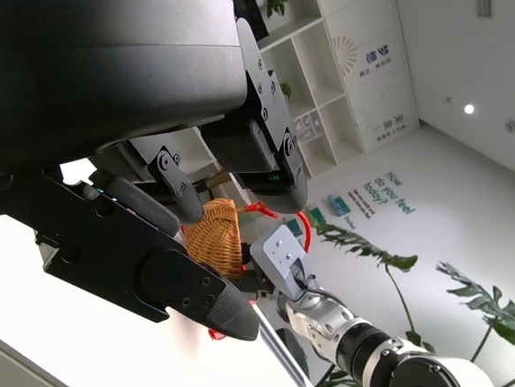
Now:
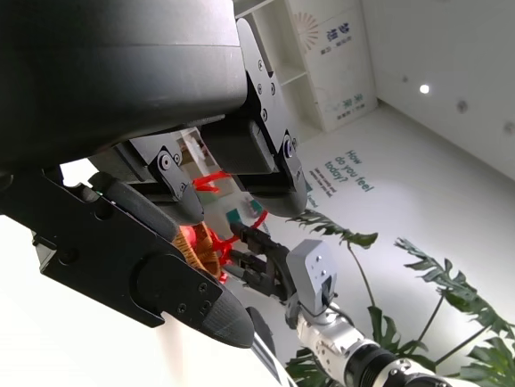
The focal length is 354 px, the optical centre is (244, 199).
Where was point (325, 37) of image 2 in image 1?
[364, 60]
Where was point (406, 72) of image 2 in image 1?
[450, 93]
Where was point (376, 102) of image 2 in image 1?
[418, 124]
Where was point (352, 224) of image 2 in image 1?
[391, 246]
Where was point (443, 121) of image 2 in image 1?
[490, 142]
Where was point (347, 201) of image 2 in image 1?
[387, 223]
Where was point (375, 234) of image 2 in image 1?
[414, 257]
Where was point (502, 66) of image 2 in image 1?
out of view
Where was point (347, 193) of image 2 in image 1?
[387, 214]
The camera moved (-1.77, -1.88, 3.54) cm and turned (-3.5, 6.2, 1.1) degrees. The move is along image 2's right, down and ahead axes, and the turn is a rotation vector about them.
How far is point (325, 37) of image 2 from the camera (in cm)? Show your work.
Match in image 1: (364, 60)
Lens distortion: small
Without the rotation = (364, 60) rotated by (3.5, -6.2, -1.1) degrees = (322, 37)
Shift in x = 322 - 325 = -3 px, too small to triangulate
Depth by eye ≈ 370.1 cm
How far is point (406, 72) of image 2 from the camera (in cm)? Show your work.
Match in image 1: (450, 93)
Lens distortion: small
Without the rotation = (450, 93) rotated by (3.5, -6.2, -1.1) degrees = (403, 72)
Shift in x = 403 - 406 = -3 px, too small to triangulate
Depth by eye ≈ 348.6 cm
